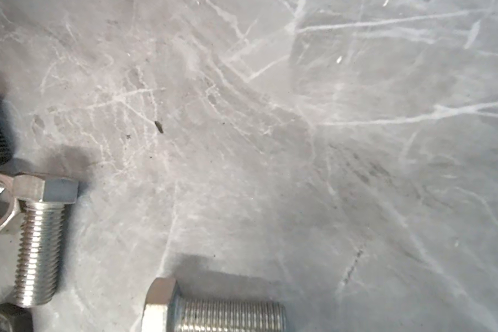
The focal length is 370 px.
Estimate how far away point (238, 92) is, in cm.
15.7
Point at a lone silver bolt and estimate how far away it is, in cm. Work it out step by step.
Position in the image: (214, 322)
Endpoints: (142, 318), (285, 318)
Size in the image = 285 - 142 = 143 px
Actual size ~ 4.9 cm
Depth = focal length * actual size / size in the image = 370 * 4.9 / 143 = 12.7 cm
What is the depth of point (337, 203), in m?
0.142
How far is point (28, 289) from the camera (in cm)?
14.8
